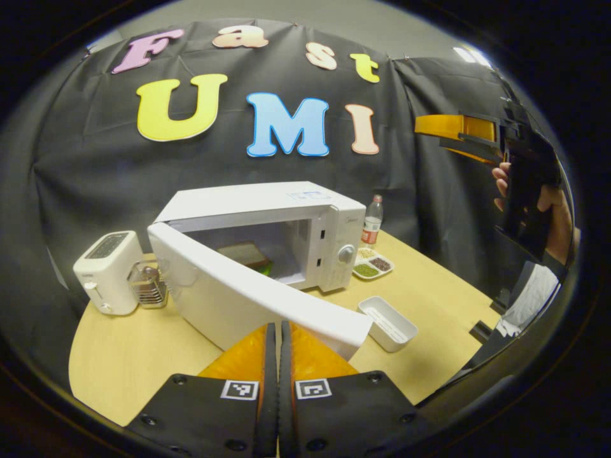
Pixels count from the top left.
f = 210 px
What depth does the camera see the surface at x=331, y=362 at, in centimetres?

8.4 cm.

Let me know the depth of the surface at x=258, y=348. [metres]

0.097 m.

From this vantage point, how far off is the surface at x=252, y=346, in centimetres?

9.9 cm.

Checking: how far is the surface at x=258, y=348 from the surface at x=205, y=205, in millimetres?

367 mm.

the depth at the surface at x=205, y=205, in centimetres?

38.4 cm.

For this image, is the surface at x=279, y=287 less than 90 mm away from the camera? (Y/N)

N.

